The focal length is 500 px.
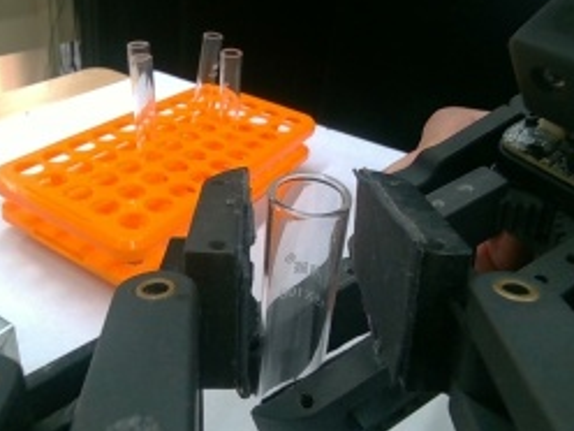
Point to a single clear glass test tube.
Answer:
[302, 274]

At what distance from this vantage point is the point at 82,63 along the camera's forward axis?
143.2 centimetres

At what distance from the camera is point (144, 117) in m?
0.343

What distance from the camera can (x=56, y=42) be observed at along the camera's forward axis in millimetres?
1685

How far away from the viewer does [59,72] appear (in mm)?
1742

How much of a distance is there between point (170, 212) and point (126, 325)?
0.239 m

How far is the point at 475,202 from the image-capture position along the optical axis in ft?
0.462

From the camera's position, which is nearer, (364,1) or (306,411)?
(306,411)

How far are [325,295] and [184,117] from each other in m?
0.334

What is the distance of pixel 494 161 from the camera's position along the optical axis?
6.20 inches

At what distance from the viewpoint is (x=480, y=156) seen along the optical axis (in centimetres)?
15.5

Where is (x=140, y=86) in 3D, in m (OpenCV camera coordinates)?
(-0.099, -0.086, 0.328)

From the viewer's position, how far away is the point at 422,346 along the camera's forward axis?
0.080 m

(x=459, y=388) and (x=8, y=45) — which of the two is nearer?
(x=459, y=388)

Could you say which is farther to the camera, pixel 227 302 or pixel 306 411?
pixel 306 411

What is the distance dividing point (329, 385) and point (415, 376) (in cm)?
2.8

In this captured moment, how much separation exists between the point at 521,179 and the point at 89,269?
259 millimetres

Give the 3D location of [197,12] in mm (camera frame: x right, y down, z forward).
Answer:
(-240, -544, 1320)
